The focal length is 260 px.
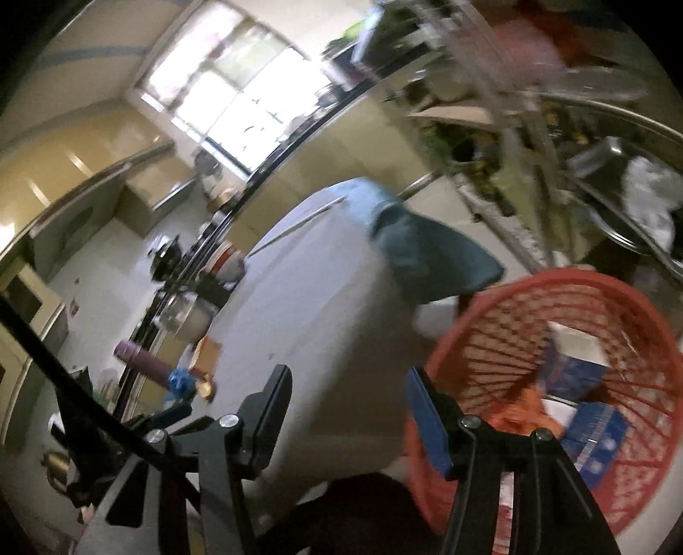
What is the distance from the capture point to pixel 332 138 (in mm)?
1364

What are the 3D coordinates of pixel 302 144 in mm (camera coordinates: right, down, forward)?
(-258, -949, 1387)

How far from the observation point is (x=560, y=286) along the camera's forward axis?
0.178 m

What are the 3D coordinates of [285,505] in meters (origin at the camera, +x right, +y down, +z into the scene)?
(-0.068, 0.235, 0.227)

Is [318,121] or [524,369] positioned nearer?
[524,369]

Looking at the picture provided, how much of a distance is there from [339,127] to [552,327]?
155.3 cm

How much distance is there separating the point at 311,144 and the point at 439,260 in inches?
55.08

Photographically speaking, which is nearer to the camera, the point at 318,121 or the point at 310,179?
the point at 318,121

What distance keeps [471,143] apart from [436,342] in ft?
2.941

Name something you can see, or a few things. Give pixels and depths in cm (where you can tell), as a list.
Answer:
- purple cylinder (143,360): 51.6 cm
- red mesh basket (589,295)

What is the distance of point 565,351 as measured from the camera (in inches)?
7.00

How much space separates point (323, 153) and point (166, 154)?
151.9 cm

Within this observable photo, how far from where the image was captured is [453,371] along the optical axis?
0.226m

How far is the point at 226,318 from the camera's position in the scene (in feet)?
2.068

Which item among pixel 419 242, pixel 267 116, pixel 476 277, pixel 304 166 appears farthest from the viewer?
pixel 267 116

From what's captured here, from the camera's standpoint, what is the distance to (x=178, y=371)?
49.4cm

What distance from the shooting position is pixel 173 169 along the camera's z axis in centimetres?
168.5

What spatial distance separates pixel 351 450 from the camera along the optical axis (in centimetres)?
23.9
